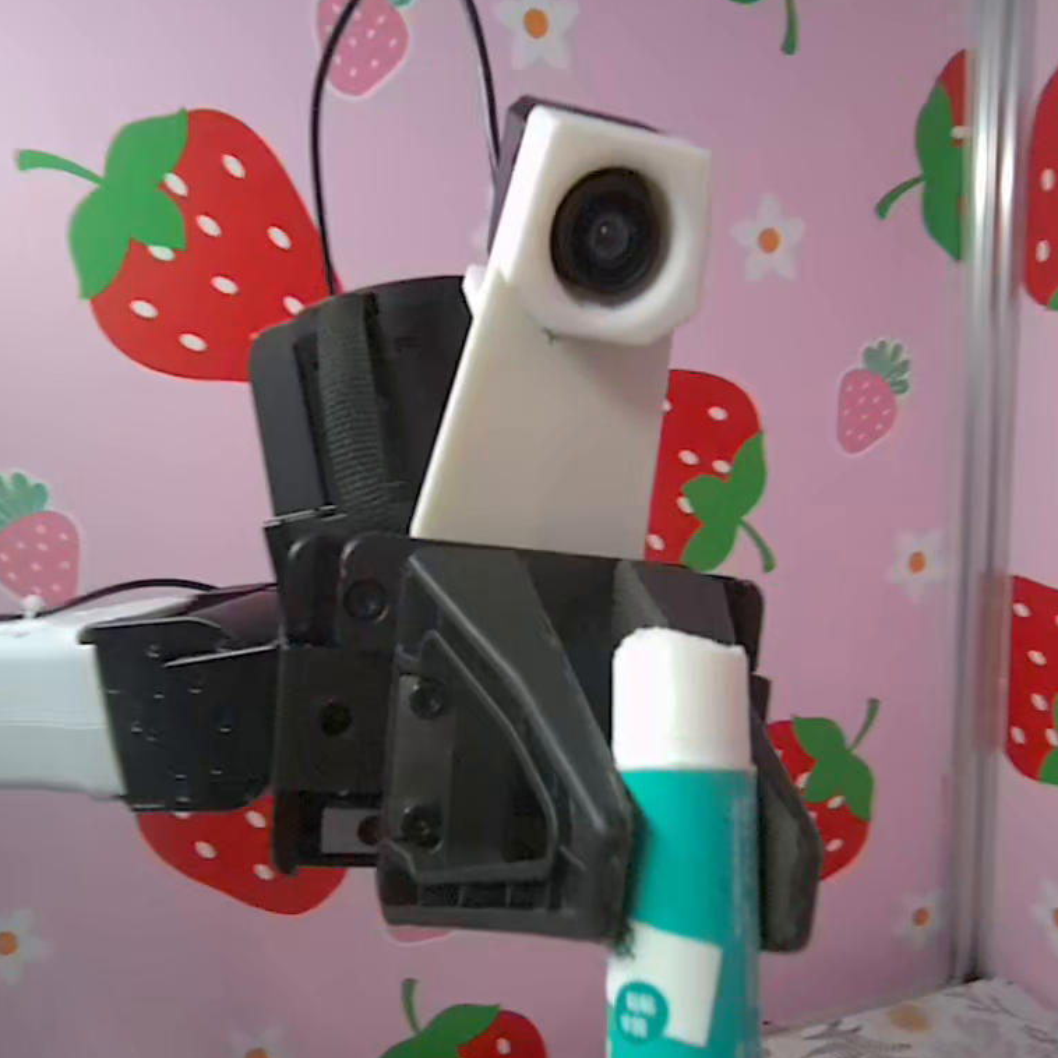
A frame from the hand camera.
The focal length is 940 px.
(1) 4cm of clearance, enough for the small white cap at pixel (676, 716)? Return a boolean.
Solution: true
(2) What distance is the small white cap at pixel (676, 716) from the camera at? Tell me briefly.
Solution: 14.0cm.
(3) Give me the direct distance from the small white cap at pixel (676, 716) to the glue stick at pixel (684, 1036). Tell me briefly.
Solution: ~4.2cm
